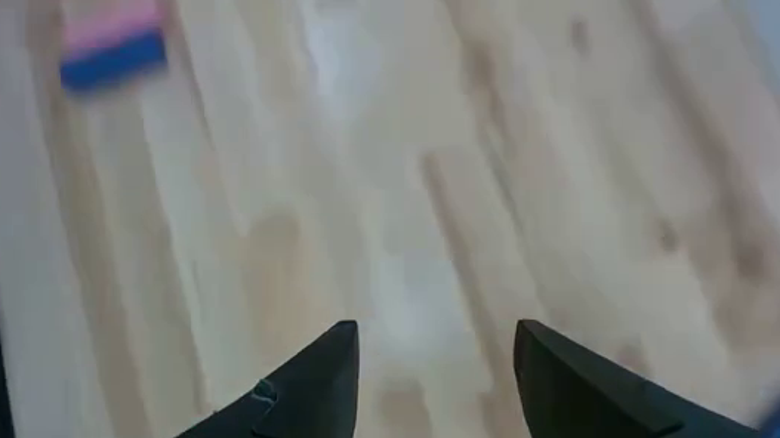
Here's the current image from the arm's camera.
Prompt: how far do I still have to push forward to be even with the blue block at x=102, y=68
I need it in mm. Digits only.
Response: 274

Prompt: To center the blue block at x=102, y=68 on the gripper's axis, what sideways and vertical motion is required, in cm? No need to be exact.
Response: 23 to the left, then 7 up

